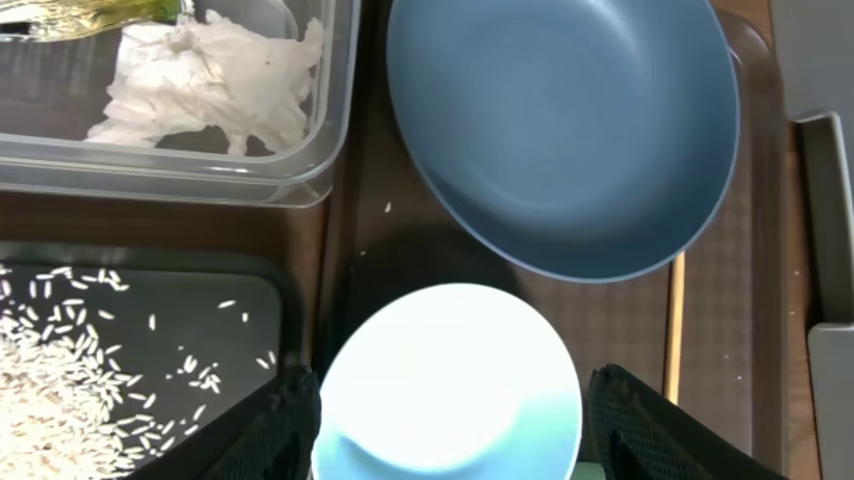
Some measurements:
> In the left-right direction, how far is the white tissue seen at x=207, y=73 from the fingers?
9.7 cm left to line up with the white tissue seen at x=207, y=73.
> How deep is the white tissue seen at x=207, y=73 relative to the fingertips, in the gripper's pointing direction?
11.6 cm more.
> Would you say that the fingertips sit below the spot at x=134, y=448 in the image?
No.
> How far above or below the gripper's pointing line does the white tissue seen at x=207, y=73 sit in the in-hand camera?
Offset is 4.8 cm up.
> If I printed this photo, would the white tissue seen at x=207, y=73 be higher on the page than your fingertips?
Yes.
